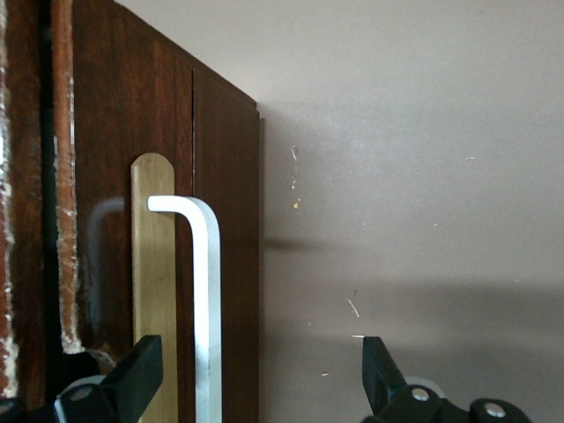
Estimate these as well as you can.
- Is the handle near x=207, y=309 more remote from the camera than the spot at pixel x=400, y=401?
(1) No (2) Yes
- 2
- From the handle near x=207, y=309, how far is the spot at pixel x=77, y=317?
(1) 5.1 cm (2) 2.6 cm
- 1
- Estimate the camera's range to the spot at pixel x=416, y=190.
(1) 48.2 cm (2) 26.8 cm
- 2
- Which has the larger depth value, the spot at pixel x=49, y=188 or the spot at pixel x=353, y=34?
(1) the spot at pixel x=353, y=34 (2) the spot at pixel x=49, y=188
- 1
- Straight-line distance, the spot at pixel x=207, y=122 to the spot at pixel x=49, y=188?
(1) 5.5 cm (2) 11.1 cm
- 2
